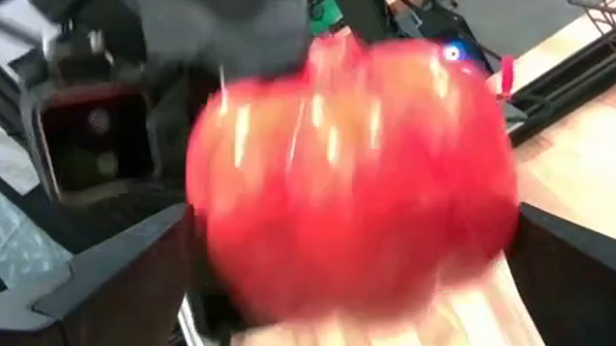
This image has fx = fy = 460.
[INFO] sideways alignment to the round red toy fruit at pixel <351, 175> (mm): left by 4
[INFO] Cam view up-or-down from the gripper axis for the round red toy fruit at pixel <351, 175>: up
